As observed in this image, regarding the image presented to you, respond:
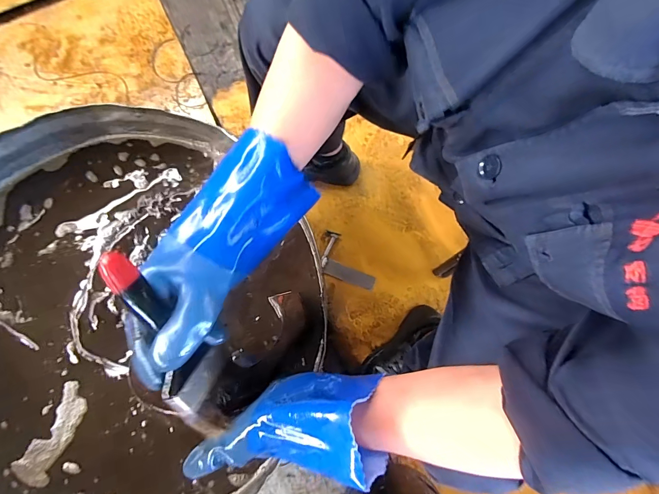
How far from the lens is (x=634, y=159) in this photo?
195 mm

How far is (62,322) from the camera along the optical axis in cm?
49.6

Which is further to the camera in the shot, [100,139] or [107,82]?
[107,82]

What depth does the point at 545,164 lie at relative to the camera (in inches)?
9.80

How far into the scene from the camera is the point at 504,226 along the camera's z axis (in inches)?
13.01

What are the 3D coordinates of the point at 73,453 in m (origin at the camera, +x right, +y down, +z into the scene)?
(-0.338, 0.273, 0.467)

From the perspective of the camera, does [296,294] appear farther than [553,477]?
Yes

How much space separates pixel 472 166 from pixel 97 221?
0.512 m

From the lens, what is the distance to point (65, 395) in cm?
48.2

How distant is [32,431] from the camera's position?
472 millimetres

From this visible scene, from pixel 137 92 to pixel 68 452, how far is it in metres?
0.820

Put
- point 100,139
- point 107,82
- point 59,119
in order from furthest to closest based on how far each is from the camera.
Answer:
point 107,82 → point 100,139 → point 59,119

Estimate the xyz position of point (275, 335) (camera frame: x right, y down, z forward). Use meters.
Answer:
(-0.078, 0.128, 0.511)

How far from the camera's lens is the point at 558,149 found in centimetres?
24.7

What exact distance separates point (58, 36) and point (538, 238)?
1249 mm

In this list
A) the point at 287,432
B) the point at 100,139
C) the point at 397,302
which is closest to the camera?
the point at 287,432

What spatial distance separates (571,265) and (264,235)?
0.247 m

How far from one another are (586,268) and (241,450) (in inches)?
12.88

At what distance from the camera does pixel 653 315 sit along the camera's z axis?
0.203 metres

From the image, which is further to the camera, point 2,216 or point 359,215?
point 359,215

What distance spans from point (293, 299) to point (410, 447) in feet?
0.776

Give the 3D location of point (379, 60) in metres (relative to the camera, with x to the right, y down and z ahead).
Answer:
(0.042, -0.157, 0.298)

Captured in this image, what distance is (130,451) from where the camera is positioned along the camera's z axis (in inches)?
18.48
